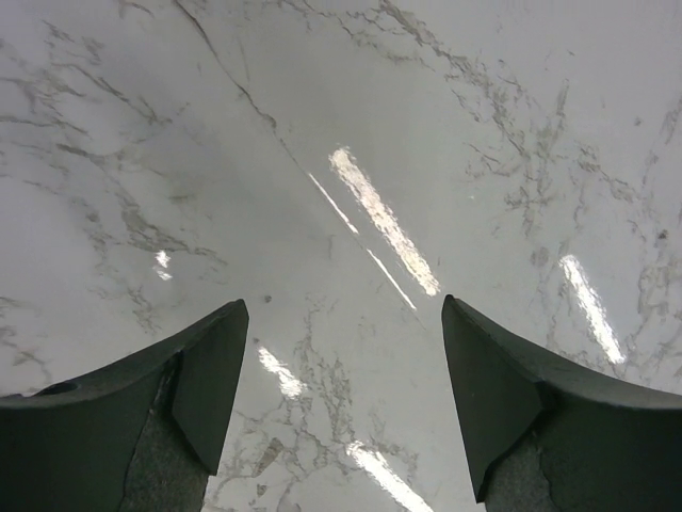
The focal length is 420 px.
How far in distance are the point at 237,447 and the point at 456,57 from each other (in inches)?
9.02

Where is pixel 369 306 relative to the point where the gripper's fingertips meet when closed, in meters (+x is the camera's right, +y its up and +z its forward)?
(0.014, -0.007, 0.074)

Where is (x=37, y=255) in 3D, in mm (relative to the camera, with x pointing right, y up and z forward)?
(-129, 1, 172)

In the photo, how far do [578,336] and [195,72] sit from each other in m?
0.271

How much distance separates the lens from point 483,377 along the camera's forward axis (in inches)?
4.17

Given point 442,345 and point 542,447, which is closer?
point 542,447

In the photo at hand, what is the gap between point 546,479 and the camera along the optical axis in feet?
0.240

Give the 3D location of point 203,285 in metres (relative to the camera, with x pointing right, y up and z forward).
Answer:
(-0.067, -0.013, 0.195)

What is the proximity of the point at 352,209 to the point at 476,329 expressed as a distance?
0.108 meters

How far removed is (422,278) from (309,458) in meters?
0.121

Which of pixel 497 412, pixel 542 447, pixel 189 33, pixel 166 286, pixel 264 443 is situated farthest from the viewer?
pixel 264 443

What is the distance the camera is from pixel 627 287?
10.86 inches

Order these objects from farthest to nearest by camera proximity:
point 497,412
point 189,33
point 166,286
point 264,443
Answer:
1. point 264,443
2. point 166,286
3. point 189,33
4. point 497,412

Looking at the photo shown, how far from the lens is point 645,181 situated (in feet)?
0.839

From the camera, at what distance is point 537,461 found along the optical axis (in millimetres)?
76

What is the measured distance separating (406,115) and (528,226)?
9.8 centimetres

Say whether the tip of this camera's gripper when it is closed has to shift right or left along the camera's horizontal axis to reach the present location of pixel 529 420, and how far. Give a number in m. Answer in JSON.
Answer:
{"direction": "right", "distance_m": 0.037}

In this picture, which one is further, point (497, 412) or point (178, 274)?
point (178, 274)

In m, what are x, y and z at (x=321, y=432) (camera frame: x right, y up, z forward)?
(-0.015, -0.099, 0.236)

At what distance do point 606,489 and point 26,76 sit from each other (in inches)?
8.30

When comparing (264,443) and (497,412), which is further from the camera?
(264,443)

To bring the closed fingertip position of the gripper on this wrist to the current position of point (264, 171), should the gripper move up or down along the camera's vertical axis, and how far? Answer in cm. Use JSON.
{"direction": "up", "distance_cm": 5.8}

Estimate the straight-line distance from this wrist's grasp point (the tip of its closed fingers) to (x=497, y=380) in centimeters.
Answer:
6.5

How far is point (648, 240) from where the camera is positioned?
27.0 cm

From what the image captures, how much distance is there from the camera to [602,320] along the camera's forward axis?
0.277 meters

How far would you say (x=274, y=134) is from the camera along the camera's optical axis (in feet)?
0.611

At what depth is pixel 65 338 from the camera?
18.3cm
